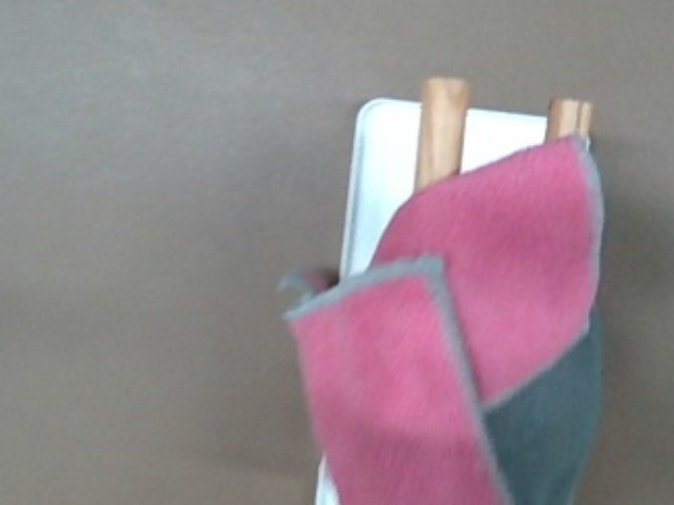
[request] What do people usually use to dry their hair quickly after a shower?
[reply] A hair dryer.
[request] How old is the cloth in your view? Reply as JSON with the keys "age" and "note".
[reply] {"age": null, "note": "I can't tell the cloth's age from a photo."}
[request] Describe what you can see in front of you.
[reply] A pink and grey cloth is draped over a white, tray-like object with rounded corners. Two light wooden pieces stick out from under the cloth near the top. The surface behind everything is a plain brown.
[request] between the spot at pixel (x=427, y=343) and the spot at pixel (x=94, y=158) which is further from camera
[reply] spot at pixel (x=94, y=158)
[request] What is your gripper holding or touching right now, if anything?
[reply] No gripper is visible, so I can't tell.
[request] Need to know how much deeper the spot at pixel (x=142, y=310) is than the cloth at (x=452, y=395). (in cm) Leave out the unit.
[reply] 15.3
